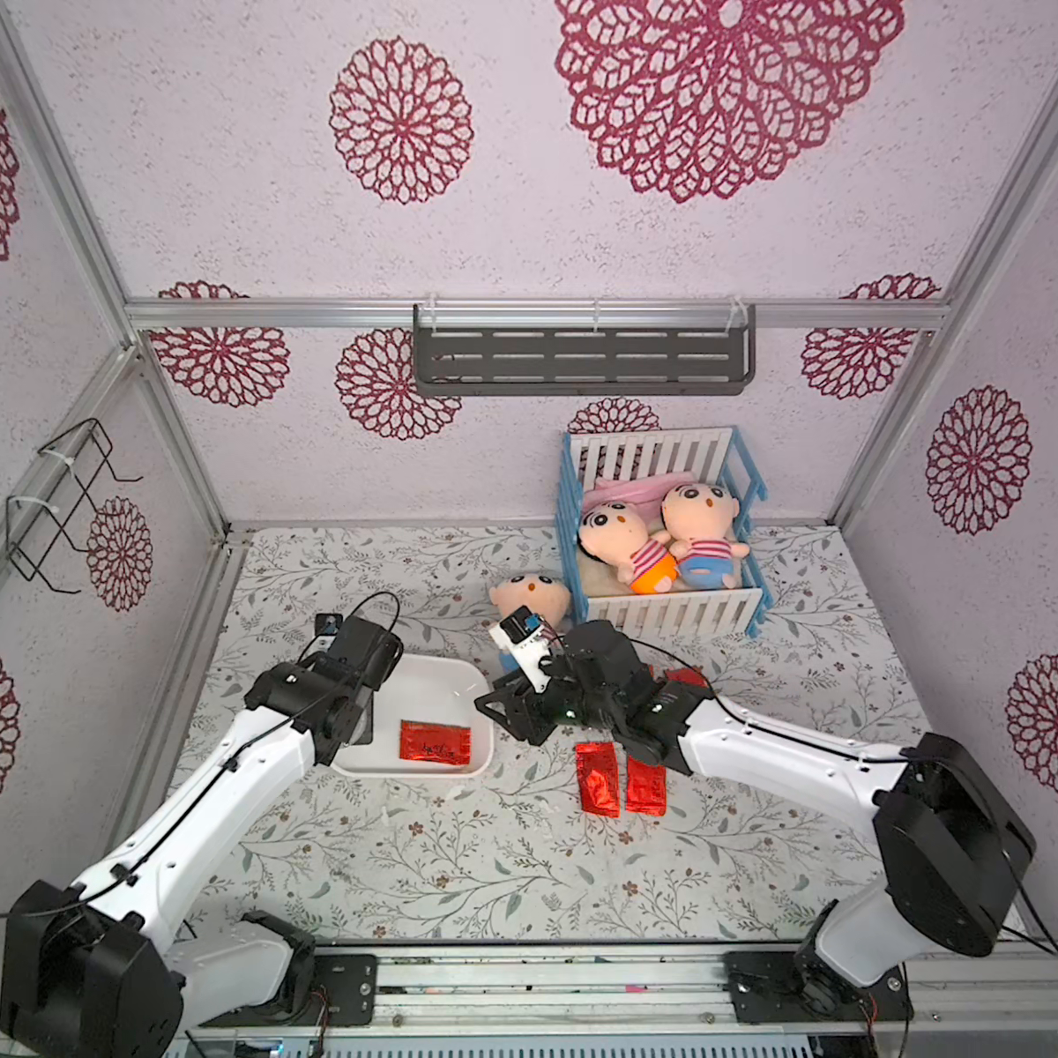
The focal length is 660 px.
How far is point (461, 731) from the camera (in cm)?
94.9
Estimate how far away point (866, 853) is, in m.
0.86
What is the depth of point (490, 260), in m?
0.92
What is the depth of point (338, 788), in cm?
91.6
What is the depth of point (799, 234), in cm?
88.8
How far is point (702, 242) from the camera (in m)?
0.90
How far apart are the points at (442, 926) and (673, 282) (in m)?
0.92
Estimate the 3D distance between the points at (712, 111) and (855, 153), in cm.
19.7
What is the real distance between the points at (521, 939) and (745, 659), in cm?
54.7
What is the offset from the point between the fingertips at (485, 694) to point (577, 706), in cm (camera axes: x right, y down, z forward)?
10.2, -0.4, -10.3
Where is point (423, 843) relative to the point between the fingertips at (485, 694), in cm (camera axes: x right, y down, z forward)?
-8.3, 20.6, 5.0
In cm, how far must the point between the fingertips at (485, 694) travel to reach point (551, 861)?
23.9
